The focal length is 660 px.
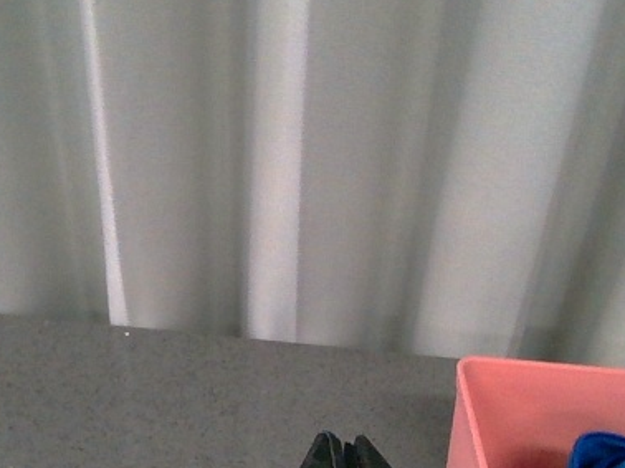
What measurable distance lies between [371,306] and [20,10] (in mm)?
402

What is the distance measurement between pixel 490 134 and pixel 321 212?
0.15 metres

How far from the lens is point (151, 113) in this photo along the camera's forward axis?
54.7 centimetres

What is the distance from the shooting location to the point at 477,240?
0.58 m

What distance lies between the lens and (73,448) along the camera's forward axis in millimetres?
484

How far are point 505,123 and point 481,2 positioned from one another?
0.09m

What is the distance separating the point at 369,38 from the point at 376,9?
2.1 cm

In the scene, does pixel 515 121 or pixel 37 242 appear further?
pixel 37 242

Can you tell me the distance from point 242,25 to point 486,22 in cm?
18.6

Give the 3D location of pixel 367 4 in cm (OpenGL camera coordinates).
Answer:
(3.9, 16.7, -50.3)

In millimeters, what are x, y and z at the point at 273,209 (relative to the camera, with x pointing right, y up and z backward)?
(-34, 20, -570)

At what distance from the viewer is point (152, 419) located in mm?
520

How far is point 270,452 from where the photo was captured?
0.49 m

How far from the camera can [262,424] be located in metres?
0.52

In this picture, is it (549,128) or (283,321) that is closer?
(549,128)

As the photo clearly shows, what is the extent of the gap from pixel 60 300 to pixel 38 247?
67mm

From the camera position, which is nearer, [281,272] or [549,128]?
[549,128]

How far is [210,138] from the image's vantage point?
583 mm

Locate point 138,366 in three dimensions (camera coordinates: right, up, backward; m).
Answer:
(-0.160, -0.121, -0.586)

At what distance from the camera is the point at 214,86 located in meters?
0.56

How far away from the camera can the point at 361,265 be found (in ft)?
2.01
